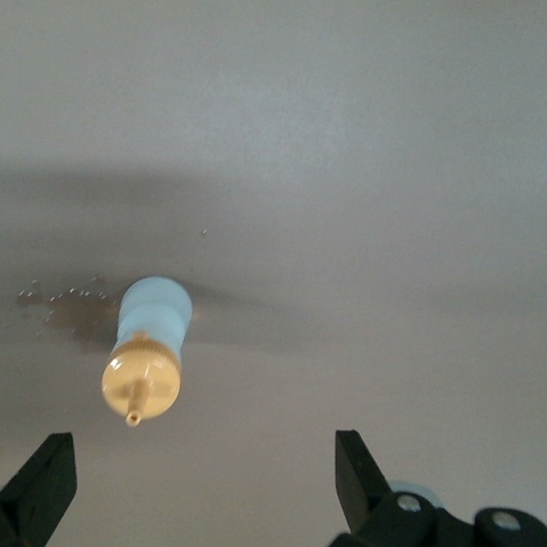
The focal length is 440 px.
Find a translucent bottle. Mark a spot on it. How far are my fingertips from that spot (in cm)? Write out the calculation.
Where the fingertips would meet: pixel (206, 436), depth ≈ 16.4 cm
Translucent bottle: pixel (139, 383), depth ≈ 30.1 cm
Forward = object depth − fingertip depth = 30.1 − 16.4 = 13.7 cm
Right of the fingertips ≈ -5.5 cm
Down from the fingertips ≈ 1.3 cm
Straight-line distance = √(forward² + right² + down²) = √(13.7² + (-5.5)² + 1.3²) = 14.8 cm
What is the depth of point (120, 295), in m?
0.450
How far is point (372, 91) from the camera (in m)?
0.424
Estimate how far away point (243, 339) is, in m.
0.477
